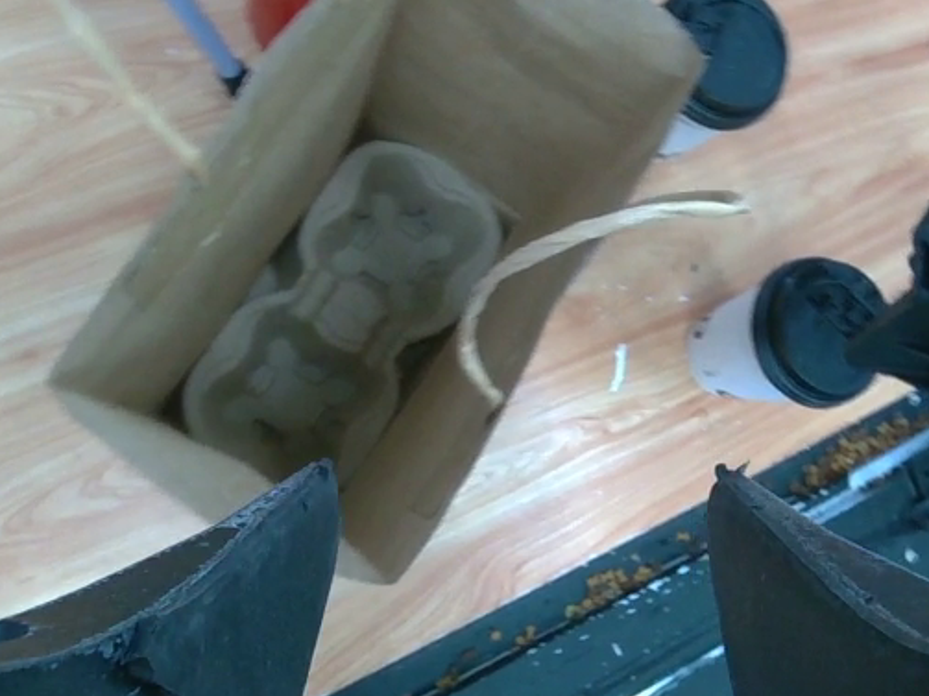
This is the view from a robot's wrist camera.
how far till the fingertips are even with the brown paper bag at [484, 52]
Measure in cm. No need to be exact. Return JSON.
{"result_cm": 25}
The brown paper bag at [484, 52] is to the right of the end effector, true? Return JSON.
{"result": false}
